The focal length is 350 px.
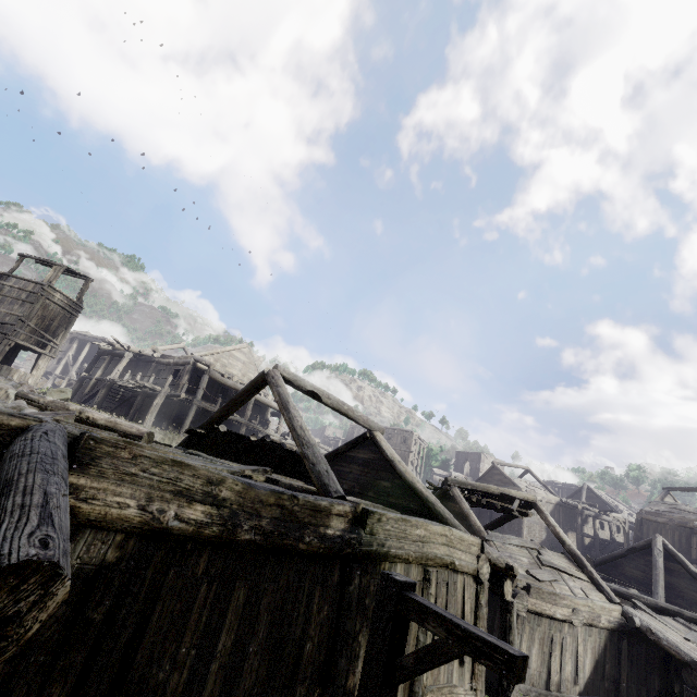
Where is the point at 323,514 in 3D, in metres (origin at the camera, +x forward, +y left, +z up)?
(5.68, 0.40, -2.71)

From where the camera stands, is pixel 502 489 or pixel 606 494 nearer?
pixel 502 489

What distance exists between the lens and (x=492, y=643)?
9.46 ft

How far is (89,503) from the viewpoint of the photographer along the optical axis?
350cm

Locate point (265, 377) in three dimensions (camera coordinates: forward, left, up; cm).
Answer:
(1067, 255, -88)

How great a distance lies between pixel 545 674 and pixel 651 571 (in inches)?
549

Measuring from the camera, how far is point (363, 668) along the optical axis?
141 inches

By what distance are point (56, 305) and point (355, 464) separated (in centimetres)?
2414

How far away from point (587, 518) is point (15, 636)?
50.9 m

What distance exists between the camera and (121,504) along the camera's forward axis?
370 cm

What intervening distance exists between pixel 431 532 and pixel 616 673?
480 inches

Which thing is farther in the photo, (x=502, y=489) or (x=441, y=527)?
(x=502, y=489)

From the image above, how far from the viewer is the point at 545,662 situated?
1184cm

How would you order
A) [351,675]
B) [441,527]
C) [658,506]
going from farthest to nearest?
[658,506]
[441,527]
[351,675]

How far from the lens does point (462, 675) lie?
7605mm

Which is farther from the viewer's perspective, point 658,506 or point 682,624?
point 658,506

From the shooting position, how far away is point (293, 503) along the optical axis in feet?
17.4

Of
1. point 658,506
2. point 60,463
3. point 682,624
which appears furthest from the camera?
point 658,506

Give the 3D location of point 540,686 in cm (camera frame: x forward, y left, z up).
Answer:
(1158, -639, -1123)

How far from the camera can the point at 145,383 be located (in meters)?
21.5

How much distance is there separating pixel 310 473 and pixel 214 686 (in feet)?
11.3

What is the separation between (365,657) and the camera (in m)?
3.62

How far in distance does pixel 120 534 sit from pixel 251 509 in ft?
5.14
